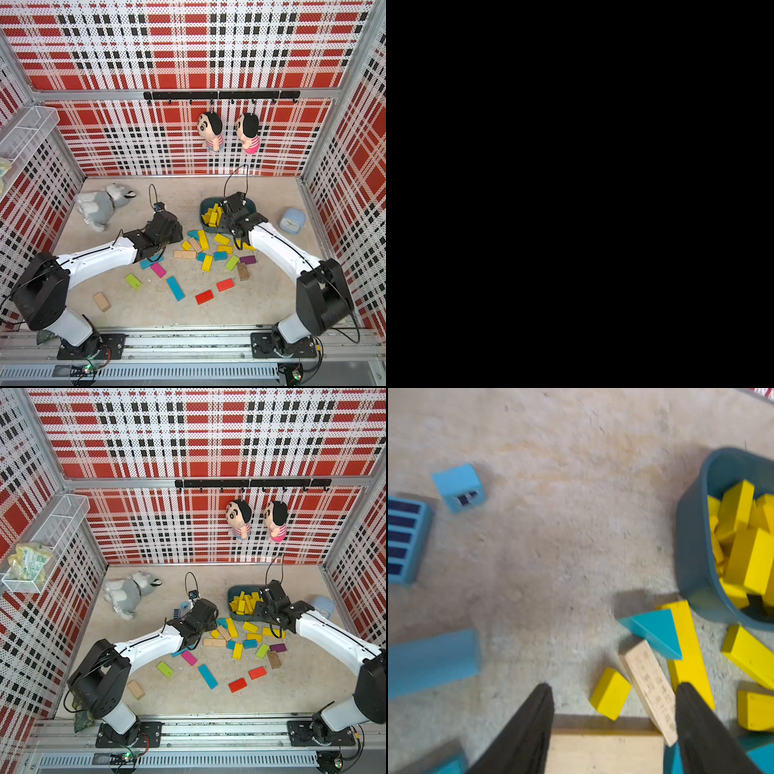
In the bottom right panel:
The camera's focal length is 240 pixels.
Q1. How far should you strafe to line up with the pale tan printed wood bar seen at x=650, y=689 (centimeters)?
A1. 3.2 to the right

Q2. Sideways and up-down adjustment to point the claw at the small yellow wooden cube seen at x=611, y=698 (centimeters)?
A2. 0.1 to the left / 8.3 down

Q3. Give the distance from the end effector fingertips to the long yellow wooden bar seen at x=687, y=644. I need it in centimeters.
A3. 14.4

